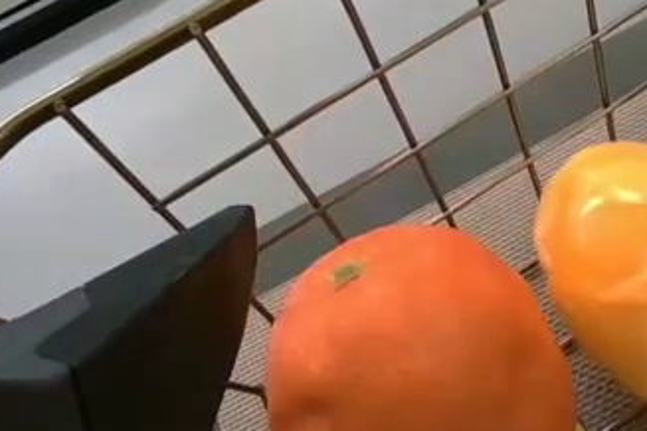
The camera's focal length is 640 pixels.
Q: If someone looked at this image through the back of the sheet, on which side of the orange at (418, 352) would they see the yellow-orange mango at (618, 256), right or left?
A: left
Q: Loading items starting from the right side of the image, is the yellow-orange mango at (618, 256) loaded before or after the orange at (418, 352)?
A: before
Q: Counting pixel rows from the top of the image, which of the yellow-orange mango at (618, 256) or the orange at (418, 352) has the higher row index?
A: the orange
